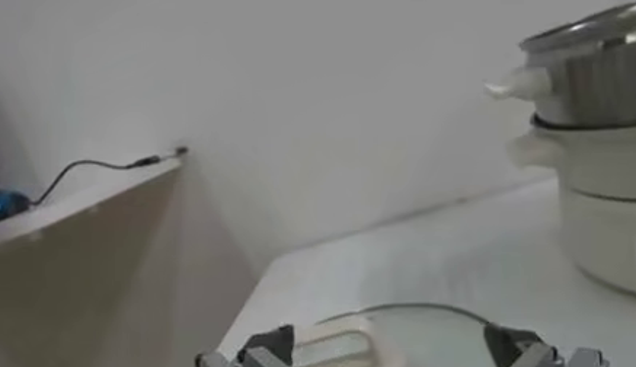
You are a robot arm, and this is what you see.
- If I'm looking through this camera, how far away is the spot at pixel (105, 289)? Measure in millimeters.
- 912 mm
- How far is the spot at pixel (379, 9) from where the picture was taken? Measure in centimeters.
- 71.2 cm
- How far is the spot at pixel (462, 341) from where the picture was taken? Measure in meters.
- 0.391 m
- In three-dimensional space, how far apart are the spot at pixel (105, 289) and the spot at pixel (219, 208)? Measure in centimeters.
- 28.3 cm
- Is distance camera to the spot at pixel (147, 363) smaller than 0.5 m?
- no
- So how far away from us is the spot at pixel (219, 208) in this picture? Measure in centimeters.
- 83.4 cm
